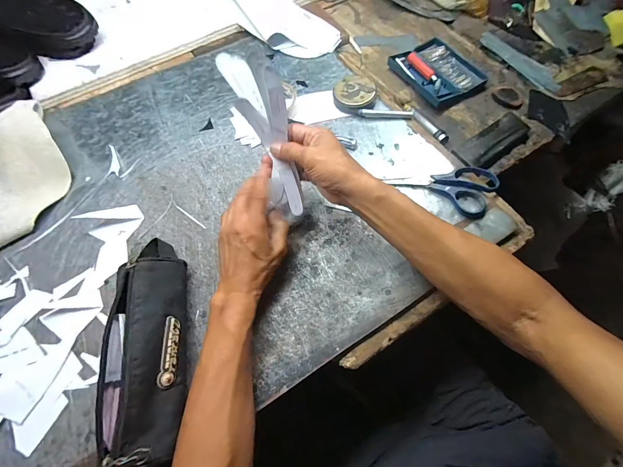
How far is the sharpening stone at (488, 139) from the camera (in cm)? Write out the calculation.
Edge pixels: (464, 164), (524, 121)
True span ~ 12.9 cm
Span in pixels = sqrt((524 - 464)**2 + (164 - 121)**2) = 74 px
Focal length ~ 310 px
Depth = focal length * true span / span in pixels = 310 * 12.9 / 74 = 54.0 cm
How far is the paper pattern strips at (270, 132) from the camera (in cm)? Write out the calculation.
Edge pixels: (229, 54), (296, 217)
True span ~ 21.7 cm
Span in pixels = sqrt((296 - 229)**2 + (217 - 54)**2) = 176 px
Depth = focal length * true span / span in pixels = 310 * 21.7 / 176 = 38.2 cm
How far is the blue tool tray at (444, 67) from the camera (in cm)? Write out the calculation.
Edge pixels: (388, 60), (487, 81)
True span ~ 20.2 cm
Span in pixels = sqrt((487 - 388)**2 + (81 - 60)**2) = 101 px
Depth = focal length * true span / span in pixels = 310 * 20.2 / 101 = 62.0 cm
